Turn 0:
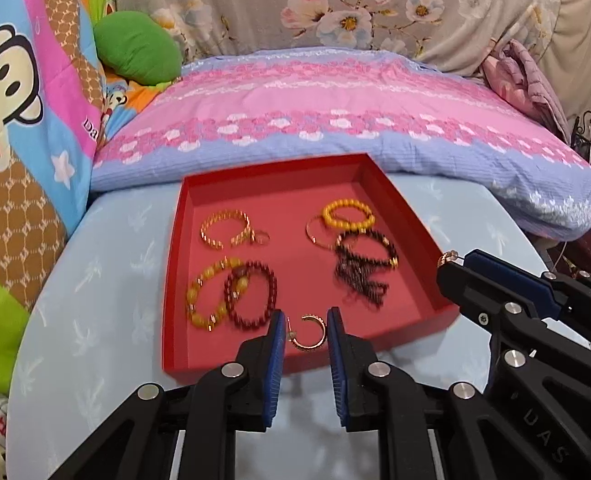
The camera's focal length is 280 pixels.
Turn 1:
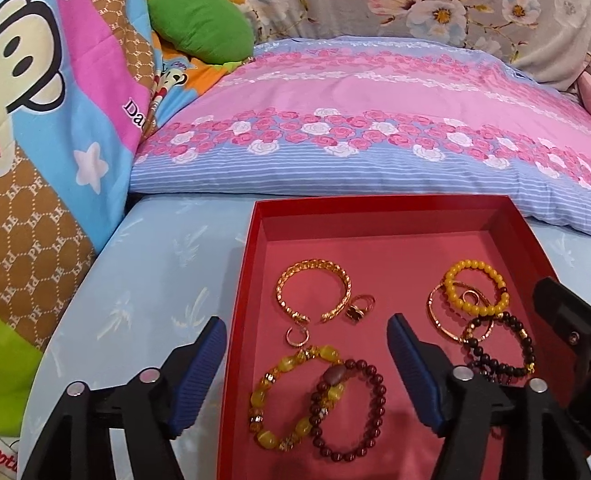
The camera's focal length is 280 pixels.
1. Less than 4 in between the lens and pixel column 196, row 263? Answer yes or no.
no
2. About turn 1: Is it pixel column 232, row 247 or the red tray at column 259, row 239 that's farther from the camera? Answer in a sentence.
I'd go with pixel column 232, row 247.
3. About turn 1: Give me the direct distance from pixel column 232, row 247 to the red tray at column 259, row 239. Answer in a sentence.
It comes to 2.0 in.
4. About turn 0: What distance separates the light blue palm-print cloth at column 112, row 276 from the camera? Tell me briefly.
Approximately 11.0 in.
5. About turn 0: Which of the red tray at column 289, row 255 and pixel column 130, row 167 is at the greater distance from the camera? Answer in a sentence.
Pixel column 130, row 167 is the more distant one.
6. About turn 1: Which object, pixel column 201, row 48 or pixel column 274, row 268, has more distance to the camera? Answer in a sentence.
Pixel column 201, row 48 is farther.
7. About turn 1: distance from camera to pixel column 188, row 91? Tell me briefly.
Maybe 18.8 in.
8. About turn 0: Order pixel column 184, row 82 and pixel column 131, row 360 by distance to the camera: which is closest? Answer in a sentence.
Pixel column 131, row 360 is nearer the lens.
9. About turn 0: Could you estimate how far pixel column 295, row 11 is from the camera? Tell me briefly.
Maybe 30.9 in.
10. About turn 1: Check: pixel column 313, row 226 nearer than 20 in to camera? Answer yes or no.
yes
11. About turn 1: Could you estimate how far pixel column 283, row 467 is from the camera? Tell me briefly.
Somewhere near 5.3 in.
